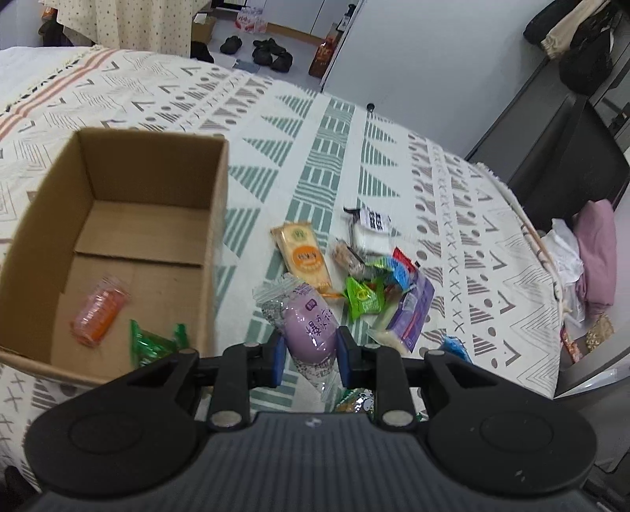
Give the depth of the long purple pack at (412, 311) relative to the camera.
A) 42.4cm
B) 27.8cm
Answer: B)
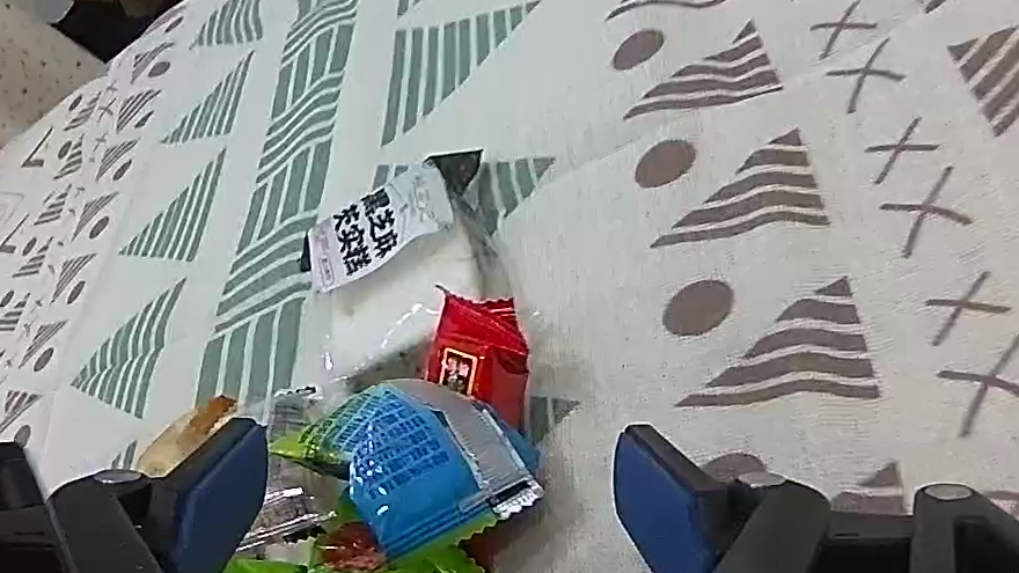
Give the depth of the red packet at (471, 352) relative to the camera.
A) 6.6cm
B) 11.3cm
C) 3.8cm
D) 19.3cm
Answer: D)
